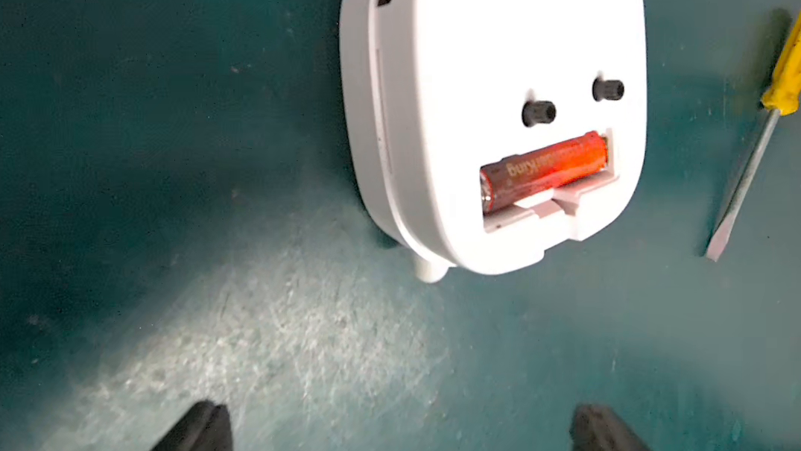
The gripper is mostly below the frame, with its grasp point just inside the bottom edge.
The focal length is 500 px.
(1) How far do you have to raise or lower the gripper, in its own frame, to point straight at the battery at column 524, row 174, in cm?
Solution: 2.3 up
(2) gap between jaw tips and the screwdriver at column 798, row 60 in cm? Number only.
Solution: 30.5
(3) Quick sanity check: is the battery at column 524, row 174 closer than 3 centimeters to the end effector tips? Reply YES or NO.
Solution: NO.
